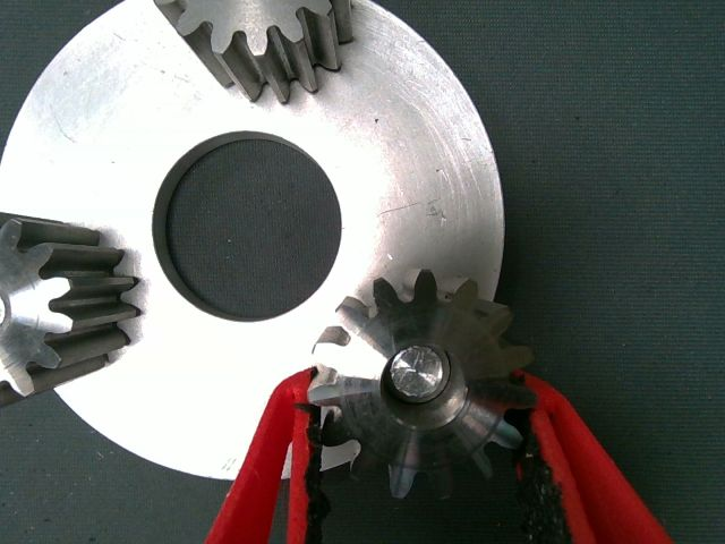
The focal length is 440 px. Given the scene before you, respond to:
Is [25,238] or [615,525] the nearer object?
[615,525]

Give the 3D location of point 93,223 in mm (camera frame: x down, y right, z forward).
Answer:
(-15, -74, 118)

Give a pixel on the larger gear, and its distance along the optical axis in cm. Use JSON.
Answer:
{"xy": [426, 447], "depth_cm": 7.7}

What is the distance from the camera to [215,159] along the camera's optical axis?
0.412 ft

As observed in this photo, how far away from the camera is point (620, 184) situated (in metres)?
0.127

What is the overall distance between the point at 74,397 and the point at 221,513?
7.8 centimetres

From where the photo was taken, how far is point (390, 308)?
0.271 ft

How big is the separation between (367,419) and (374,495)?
0.062 metres

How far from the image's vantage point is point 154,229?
0.120 metres

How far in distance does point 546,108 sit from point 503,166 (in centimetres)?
2.1

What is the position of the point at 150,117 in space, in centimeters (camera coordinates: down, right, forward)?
(-4.3, -5.9, 11.8)

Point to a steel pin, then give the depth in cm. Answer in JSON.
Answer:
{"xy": [415, 372], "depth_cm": 7.9}

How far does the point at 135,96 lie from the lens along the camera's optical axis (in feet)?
0.386

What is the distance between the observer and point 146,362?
4.66 inches

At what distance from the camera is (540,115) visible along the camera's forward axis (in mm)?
127

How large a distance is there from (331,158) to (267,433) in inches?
2.80

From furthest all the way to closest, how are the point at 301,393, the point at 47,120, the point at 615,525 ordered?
1. the point at 47,120
2. the point at 301,393
3. the point at 615,525

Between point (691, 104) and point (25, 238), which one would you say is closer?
point (25, 238)

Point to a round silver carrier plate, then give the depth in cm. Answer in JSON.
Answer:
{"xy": [429, 169], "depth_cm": 11.5}

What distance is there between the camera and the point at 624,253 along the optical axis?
0.127 meters
